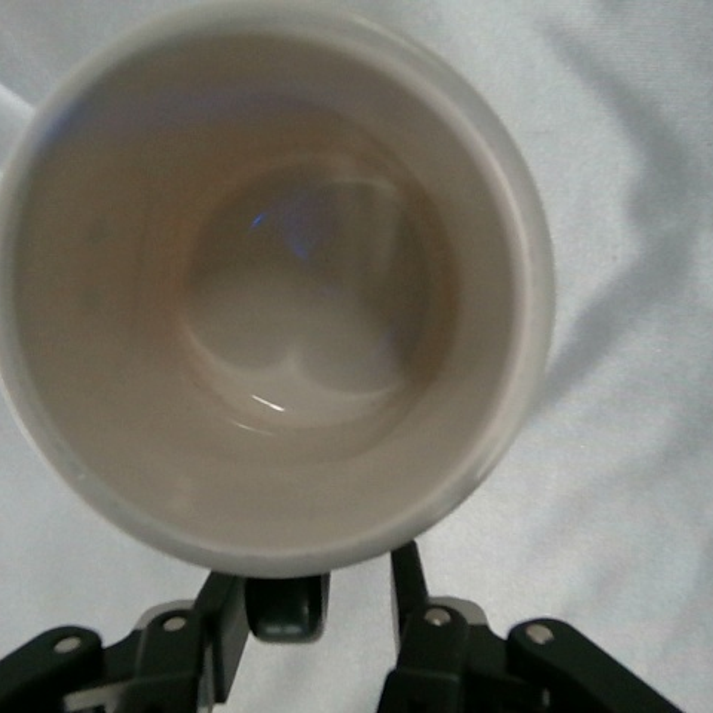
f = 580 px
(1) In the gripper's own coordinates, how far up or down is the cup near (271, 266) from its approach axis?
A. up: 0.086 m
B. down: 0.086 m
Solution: A
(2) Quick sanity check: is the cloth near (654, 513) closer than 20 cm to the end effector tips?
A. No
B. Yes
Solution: B
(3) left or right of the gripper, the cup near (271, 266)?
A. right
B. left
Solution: B
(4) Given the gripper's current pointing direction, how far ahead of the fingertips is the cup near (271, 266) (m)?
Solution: 0.011 m
